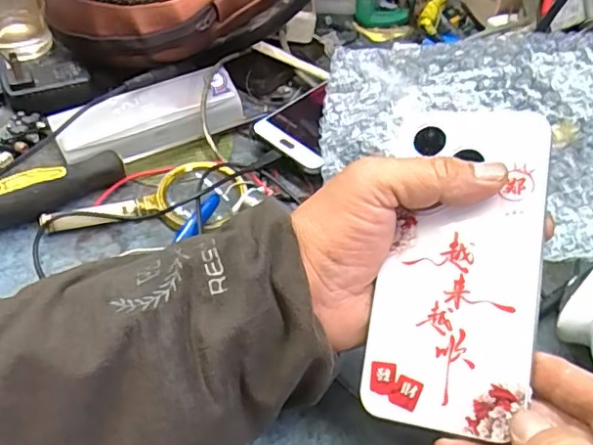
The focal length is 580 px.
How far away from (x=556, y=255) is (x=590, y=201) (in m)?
0.043

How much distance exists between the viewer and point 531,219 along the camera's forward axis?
276mm

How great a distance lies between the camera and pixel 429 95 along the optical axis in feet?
1.337

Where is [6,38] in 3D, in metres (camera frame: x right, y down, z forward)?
(-0.289, -0.183, 0.572)

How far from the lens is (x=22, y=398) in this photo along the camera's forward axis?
0.254 meters

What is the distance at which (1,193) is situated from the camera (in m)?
0.411

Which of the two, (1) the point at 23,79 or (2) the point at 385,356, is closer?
(2) the point at 385,356

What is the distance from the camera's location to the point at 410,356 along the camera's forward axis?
27.9 centimetres

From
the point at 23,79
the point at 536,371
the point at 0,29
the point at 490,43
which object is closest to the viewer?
the point at 536,371

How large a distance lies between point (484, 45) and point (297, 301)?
259 millimetres

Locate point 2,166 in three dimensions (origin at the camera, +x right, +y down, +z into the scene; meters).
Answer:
(-0.239, -0.045, 0.466)

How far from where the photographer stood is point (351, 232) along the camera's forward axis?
0.273 m

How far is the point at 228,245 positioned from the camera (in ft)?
0.905

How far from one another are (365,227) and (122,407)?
5.55 inches

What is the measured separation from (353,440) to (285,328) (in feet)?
0.374

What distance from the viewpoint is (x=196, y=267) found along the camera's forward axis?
27.4 centimetres

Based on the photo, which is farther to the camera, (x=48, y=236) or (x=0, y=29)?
(x=0, y=29)

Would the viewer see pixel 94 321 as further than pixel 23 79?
No

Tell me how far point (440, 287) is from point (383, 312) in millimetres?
31

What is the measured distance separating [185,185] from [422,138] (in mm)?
230

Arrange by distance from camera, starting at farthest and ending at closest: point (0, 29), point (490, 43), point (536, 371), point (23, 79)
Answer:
point (0, 29) → point (23, 79) → point (490, 43) → point (536, 371)

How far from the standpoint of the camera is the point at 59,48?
58.3 centimetres

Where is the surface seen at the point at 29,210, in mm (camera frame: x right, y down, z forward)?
(-198, -9, 425)
